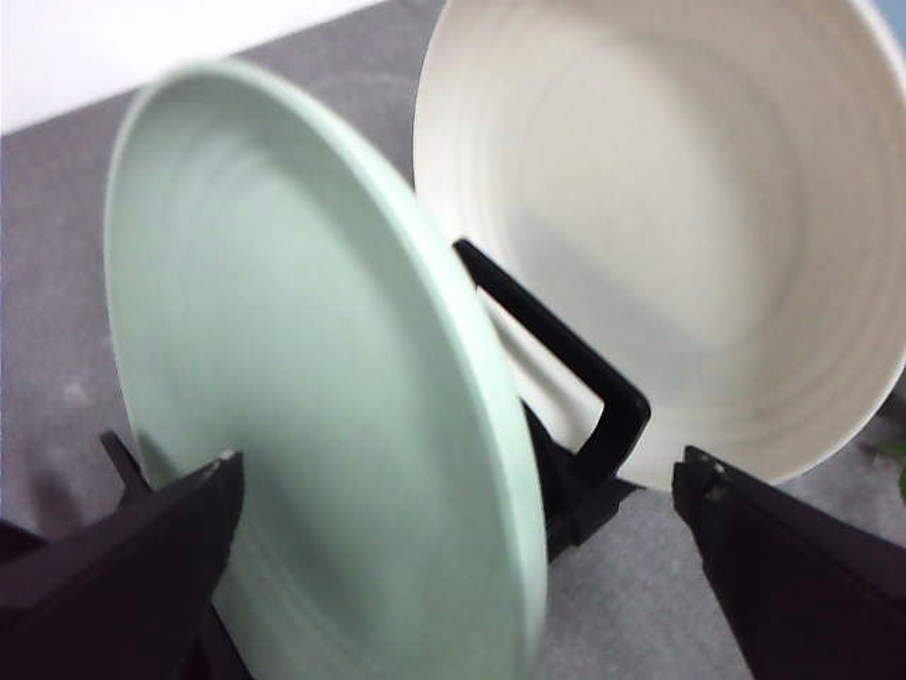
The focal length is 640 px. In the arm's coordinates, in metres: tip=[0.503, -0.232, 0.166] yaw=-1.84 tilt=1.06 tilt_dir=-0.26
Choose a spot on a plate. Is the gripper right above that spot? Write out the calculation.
Plate: pixel (312, 411)
Where the gripper would land: (462, 470)
Error right in the image ~ -0.046 m
Error up in the image ~ 0.044 m
Image right, in the arm's axes = (cos(yaw), sin(yaw)) = (cos(-1.84), sin(-1.84)) = (-0.266, -0.964)
Image up, in the arm's axes = (-sin(yaw), cos(yaw)) = (0.964, -0.266)
Move = error right * image right + error up * image up = -0.046 * (-0.266, -0.964) + 0.044 * (0.964, -0.266) = (0.055, 0.033) m
Goal = tip + move = (0.503, -0.232) + (0.055, 0.033) = (0.558, -0.199) m
Distance to move = sqrt(0.055**2 + 0.033**2) = 0.064 m
Lined up (within 0.02 m)? 0.064 >= 0.02, so no
